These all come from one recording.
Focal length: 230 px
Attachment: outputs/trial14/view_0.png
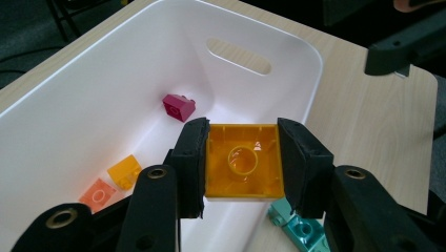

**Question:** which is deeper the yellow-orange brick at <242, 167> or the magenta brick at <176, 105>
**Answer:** the magenta brick

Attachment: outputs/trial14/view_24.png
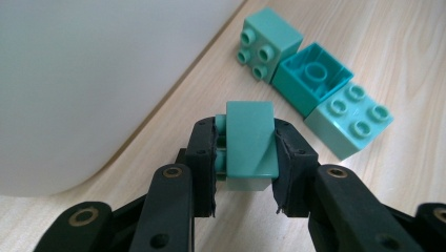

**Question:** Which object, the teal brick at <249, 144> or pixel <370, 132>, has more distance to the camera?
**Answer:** pixel <370, 132>

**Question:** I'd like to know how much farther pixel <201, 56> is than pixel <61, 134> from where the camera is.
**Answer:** 8.2cm

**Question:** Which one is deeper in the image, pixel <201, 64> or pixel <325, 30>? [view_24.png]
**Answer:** pixel <325, 30>

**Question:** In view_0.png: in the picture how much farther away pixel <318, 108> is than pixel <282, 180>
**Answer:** 26.7cm

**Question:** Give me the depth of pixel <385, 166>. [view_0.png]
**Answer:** 31.3cm

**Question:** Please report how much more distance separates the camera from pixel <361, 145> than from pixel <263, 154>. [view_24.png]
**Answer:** 3.9cm

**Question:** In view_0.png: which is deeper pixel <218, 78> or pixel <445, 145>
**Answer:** pixel <445, 145>

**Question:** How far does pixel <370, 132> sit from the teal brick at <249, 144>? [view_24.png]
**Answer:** 7.7cm

